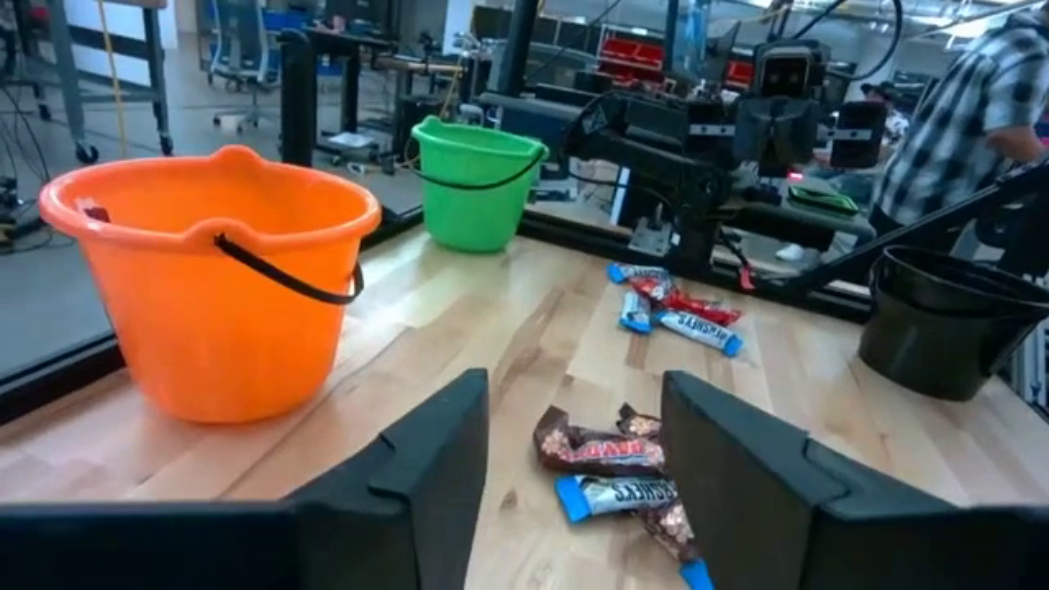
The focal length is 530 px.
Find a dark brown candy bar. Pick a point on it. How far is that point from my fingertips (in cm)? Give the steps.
Where the fingertips would meet: pixel (578, 393), depth ≈ 11.0 cm
Dark brown candy bar: pixel (581, 451), depth ≈ 33.5 cm
Forward = object depth - fingertip depth = 33.5 - 11.0 = 22.5 cm
Right of the fingertips ≈ 2.3 cm
Down from the fingertips ≈ 7.7 cm
Distance = √(forward² + right² + down²) = √(22.5² + 2.3² + 7.7²) = 23.9 cm
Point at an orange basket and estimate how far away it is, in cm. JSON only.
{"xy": [220, 236], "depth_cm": 23.7}
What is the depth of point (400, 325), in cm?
46.2
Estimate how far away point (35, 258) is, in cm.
210.5
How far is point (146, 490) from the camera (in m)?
0.270
